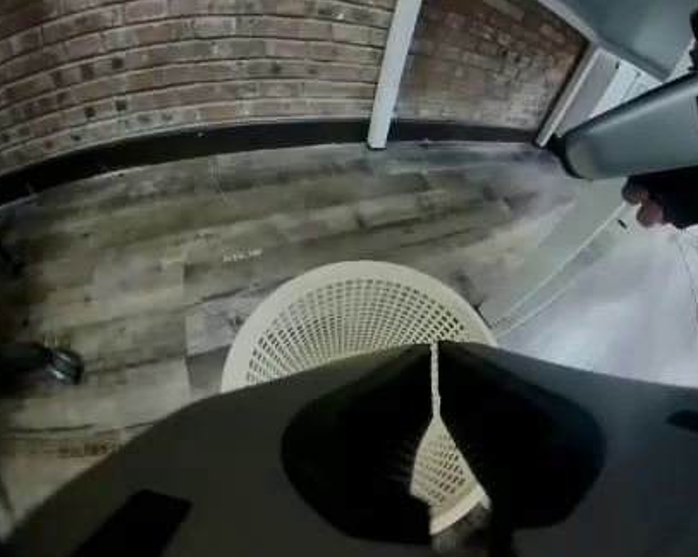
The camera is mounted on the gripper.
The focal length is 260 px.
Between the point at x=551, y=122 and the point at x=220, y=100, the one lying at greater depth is the point at x=551, y=122.
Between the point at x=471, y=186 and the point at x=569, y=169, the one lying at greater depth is the point at x=471, y=186.
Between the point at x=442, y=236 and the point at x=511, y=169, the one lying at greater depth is the point at x=511, y=169.
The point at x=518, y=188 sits 85.7 cm from the camera.
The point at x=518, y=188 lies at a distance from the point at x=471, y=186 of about 24.6 cm.
